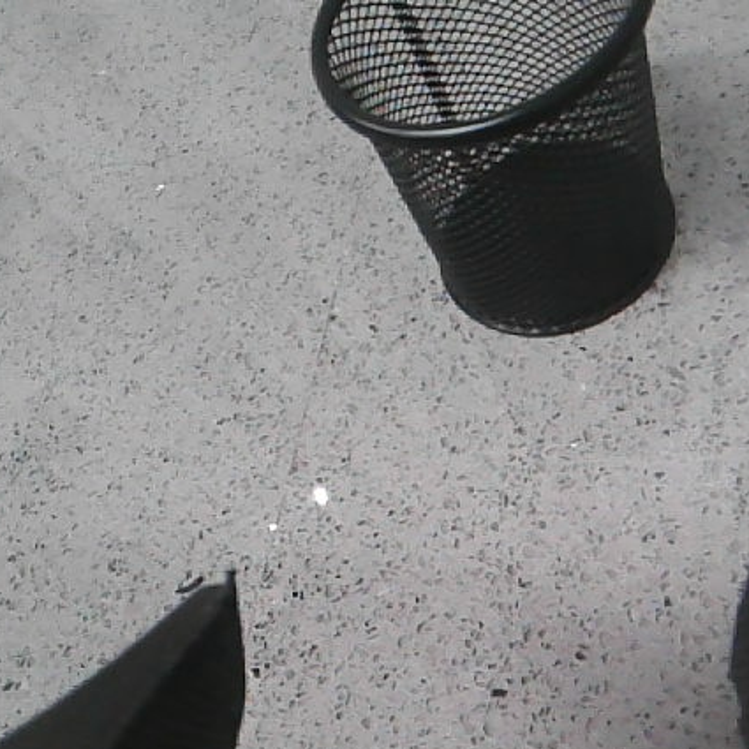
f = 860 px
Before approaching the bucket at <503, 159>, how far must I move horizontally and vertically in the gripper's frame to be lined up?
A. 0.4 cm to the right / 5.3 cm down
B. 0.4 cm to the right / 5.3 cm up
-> B. 0.4 cm to the right / 5.3 cm up
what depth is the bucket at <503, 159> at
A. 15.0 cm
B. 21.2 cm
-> B. 21.2 cm
